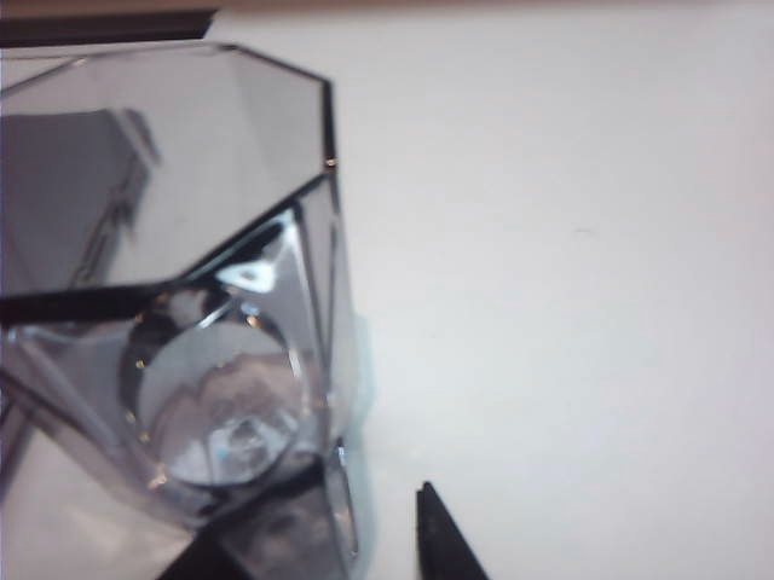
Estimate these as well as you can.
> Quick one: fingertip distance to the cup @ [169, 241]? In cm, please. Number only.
17.0
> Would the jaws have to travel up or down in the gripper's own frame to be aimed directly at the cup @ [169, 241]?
down
